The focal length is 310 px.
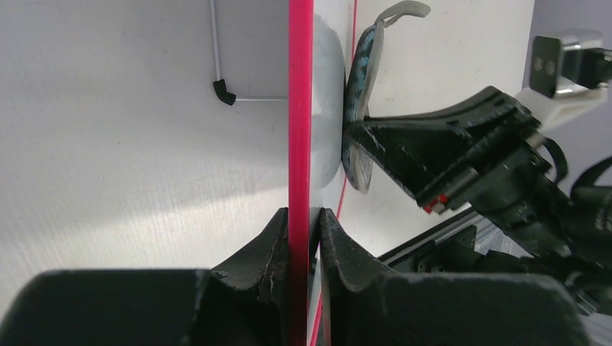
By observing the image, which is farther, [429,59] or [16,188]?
[429,59]

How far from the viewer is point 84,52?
0.706 ft

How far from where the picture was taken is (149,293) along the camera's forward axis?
0.107ft

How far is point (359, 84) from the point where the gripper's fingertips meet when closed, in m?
0.125

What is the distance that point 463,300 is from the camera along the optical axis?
3.2 centimetres

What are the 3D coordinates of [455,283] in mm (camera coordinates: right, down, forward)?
(15, 12, 33)

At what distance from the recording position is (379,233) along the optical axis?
443mm

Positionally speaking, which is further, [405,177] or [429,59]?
[429,59]

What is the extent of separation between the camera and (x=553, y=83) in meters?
0.217

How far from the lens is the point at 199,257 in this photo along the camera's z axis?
30.8 centimetres

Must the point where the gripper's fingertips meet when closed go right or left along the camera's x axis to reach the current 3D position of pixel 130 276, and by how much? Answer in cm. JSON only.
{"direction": "left", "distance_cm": 1.8}

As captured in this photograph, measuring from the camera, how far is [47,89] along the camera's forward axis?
209 mm

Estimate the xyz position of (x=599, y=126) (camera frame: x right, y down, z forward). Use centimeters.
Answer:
(51.2, -8.7, 54.8)

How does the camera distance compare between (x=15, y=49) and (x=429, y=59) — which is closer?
(x=15, y=49)

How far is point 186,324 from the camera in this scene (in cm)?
3.1

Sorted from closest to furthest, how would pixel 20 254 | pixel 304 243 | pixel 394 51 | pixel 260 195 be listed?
pixel 304 243 → pixel 20 254 → pixel 260 195 → pixel 394 51

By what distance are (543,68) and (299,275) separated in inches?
9.59

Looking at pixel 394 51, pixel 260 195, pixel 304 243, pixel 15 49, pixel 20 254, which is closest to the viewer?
pixel 304 243

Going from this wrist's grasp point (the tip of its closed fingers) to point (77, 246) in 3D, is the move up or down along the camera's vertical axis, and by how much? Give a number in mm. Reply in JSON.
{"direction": "down", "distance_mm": 37}

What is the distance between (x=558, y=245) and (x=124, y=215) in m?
0.350

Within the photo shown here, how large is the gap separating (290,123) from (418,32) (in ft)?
1.251

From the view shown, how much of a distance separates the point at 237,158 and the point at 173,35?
0.115 m

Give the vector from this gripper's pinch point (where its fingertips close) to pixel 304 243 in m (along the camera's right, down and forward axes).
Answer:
(0.000, 0.003, -0.049)

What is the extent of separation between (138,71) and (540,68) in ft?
0.996

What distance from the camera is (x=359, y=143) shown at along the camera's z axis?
25.9cm

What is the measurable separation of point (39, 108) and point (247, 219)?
0.621 feet

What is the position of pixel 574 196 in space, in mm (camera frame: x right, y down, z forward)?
(197, 16, 231)
